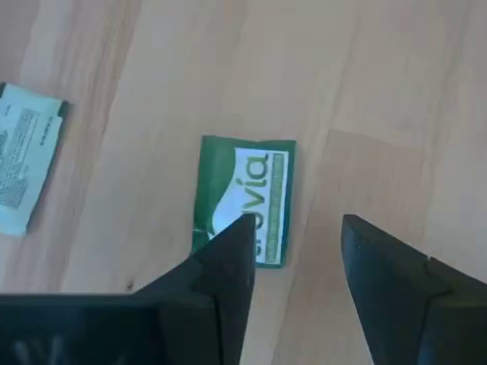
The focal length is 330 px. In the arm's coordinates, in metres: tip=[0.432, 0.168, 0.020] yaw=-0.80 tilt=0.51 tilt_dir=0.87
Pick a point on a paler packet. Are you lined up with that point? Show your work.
Paler packet: at (10, 161)
Going straight down, the gripper lands at: (296, 235)
Gap right in the picture ≈ -0.125 m
Gap up in the picture ≈ 0.031 m
Picture right, in the arm's axes = (cos(yaw), sin(yaw)) = (cos(-0.80), sin(-0.80)) = (0.697, -0.717)
Picture up, in the arm's axes = (-sin(yaw), cos(yaw)) = (0.717, 0.697)
Move = gap right × picture right + gap up × picture up = -0.125 × (0.697, -0.717) + 0.031 × (0.717, 0.697) = (-0.065, 0.111) m
Target = tip + move = (0.432, 0.168) + (-0.065, 0.111) = (0.367, 0.279) m
Length of the move = √((-0.065)² + 0.111²) = 0.129 m
Lined up (within 0.02 m)? 0.129 ≥ 0.02, so no
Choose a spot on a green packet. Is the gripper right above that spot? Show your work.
Green packet: at (244, 198)
Going straight down, the gripper lands at: (296, 235)
Gap right in the picture ≈ -0.022 m
Gap up in the picture ≈ 0.015 m
Picture right, in the arm's axes = (cos(yaw), sin(yaw)) = (cos(-0.80), sin(-0.80)) = (0.697, -0.717)
Picture up, in the arm's axes = (-sin(yaw), cos(yaw)) = (0.717, 0.697)
Move = gap right × picture right + gap up × picture up = -0.022 × (0.697, -0.717) + 0.015 × (0.717, 0.697) = (-0.005, 0.026) m
Target = tip + move = (0.432, 0.168) + (-0.005, 0.026) = (0.427, 0.194) m
Length of the move = √((-0.005)² + 0.026²) = 0.026 m
Lined up (within 0.02 m)? 0.026 ≥ 0.02, so no
